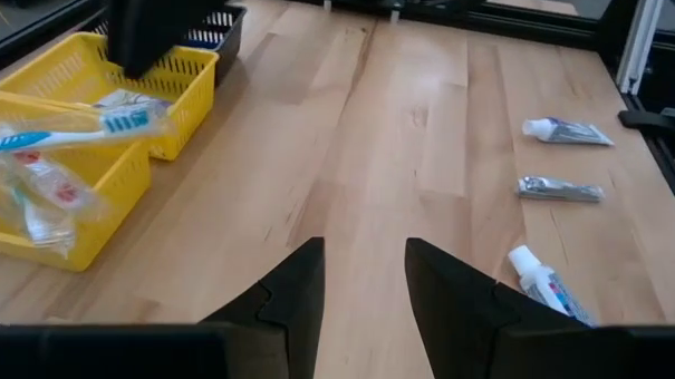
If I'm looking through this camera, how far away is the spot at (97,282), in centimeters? roughly 24.6 centimeters
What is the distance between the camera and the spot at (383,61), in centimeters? roughly 47.7 centimeters
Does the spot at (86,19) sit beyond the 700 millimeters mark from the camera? no
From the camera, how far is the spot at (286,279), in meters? roughly 0.077 meters
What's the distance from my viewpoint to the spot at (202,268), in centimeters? roughly 26.0 centimeters
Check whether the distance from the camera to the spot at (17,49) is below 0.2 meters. no
